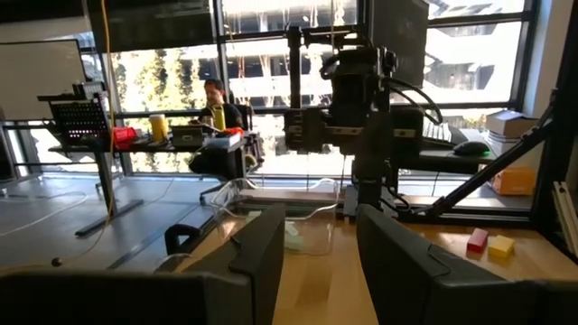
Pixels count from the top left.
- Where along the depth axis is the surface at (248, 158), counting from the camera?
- Somewhere near 2.93 m.
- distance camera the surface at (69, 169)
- Depth: 3.80 m.
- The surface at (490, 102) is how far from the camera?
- The camera is 3.07 m from the surface at (490, 102).
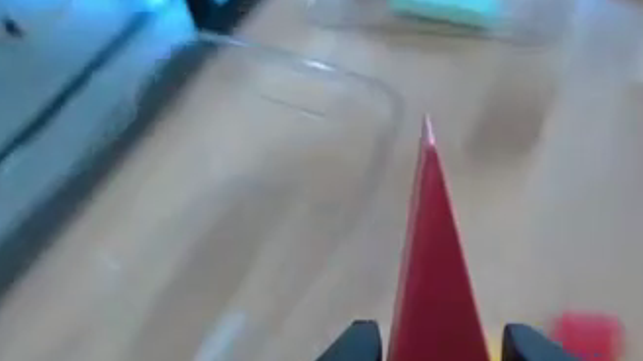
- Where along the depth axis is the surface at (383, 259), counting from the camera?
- Somewhere near 0.40 m.
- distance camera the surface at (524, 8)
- Depth: 0.56 m.
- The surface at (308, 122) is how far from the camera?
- The camera is 0.51 m from the surface at (308, 122).
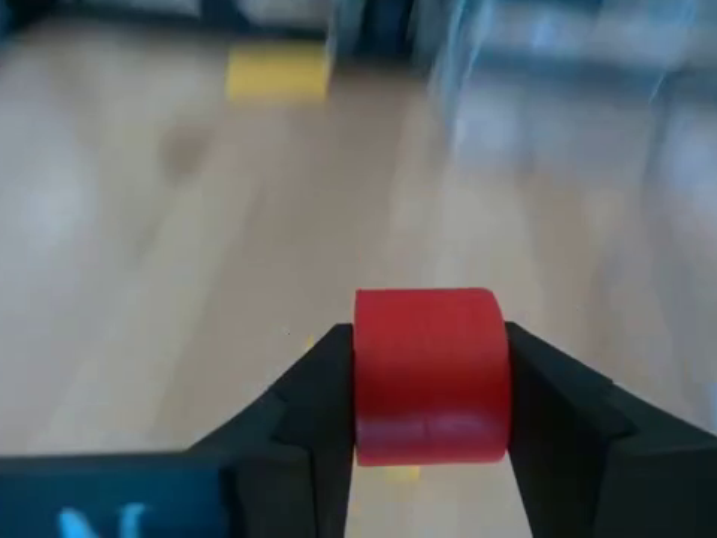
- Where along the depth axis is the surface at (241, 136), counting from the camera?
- Somewhere near 0.38 m.
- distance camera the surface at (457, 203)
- Depth: 0.33 m.
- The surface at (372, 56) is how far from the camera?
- The camera is 0.46 m from the surface at (372, 56).
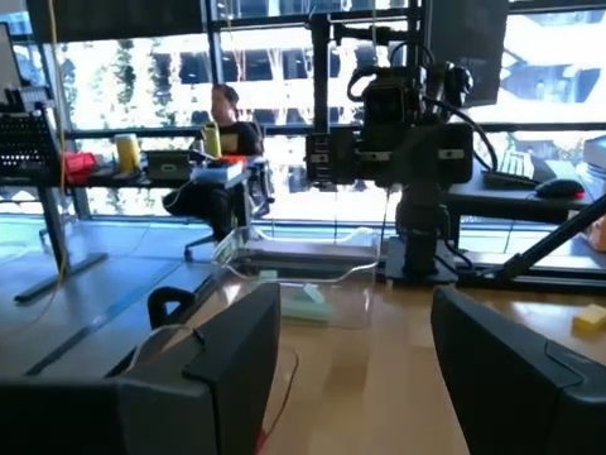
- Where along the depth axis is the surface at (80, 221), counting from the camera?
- Somewhere near 4.00 m.
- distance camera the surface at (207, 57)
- Depth: 3.32 m.
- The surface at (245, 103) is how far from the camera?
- The camera is 3.40 m from the surface at (245, 103).
